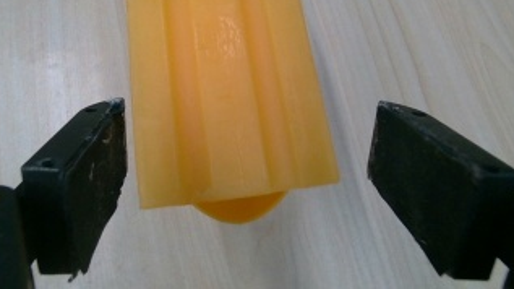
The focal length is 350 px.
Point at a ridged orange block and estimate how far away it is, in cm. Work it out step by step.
Pixel: (232, 133)
Edge pixels: (132, 89), (315, 72)
Size in pixels = √((315 − 132)² + (89 − 72)²) = 184 px
Physical size ≈ 7.0 cm
Depth = focal length × physical size ÷ size in pixels = 350 × 7.0 ÷ 184 = 13.3 cm
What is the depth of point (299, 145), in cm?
12.8
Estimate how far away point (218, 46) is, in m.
0.137
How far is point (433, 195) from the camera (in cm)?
7.4
